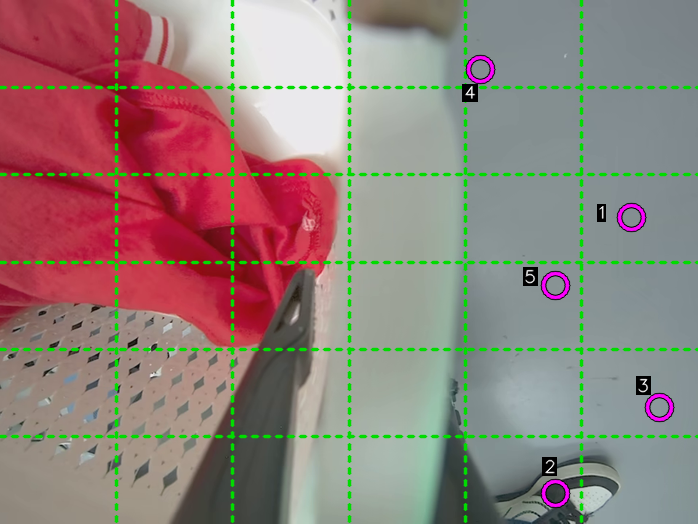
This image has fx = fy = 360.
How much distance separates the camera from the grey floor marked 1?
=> 43.8 cm
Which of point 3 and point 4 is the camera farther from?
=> point 3
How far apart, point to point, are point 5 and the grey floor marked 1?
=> 11.6 cm
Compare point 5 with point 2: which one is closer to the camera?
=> point 5
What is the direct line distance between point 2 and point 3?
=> 20.5 cm
